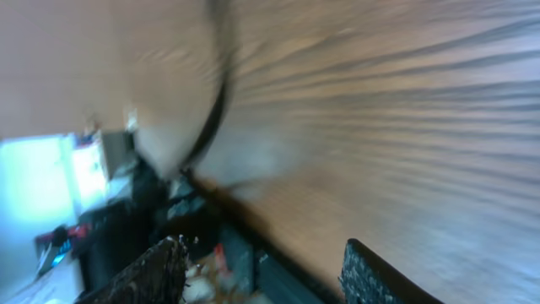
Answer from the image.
(1) Of pixel (379,29) and pixel (277,257), is the latter farther from the camera?
Solution: Yes
(2) how far away is pixel (215,21) from the camera in this shot
Solution: Approximately 0.307 metres
(3) From the camera's viewpoint, is pixel (507,166) closer in than pixel (239,54)?
Solution: Yes
(4) Let me know the depth of pixel (402,111).
Solution: Approximately 0.159 metres
(5) How far would I have to move to get from pixel (215,21) to pixel (379,29) in a straight line?
Solution: Approximately 0.206 metres
